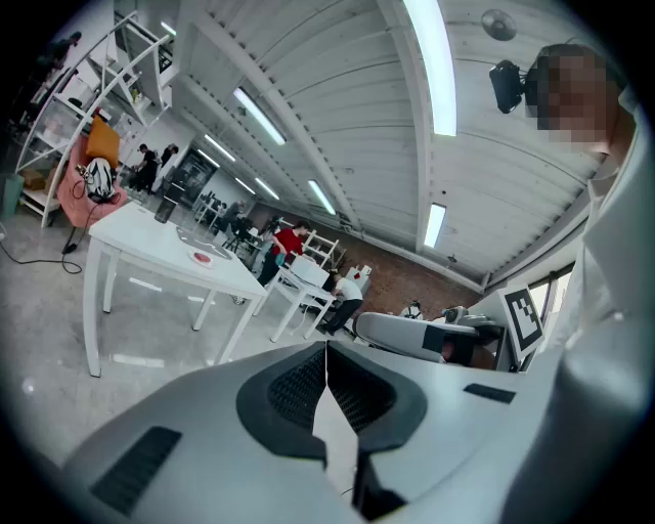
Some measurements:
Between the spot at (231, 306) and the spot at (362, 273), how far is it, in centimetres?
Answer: Close to 294.8 cm.
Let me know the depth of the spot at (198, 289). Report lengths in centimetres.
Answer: The depth is 159.3 cm.
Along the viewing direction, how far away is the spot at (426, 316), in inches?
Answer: Close to 128.8 in.
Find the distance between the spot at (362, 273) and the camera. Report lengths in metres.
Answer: It's about 3.809 m away.
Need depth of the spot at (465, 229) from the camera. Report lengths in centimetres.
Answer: About 215.3 cm from the camera.
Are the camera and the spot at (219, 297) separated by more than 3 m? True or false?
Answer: False.
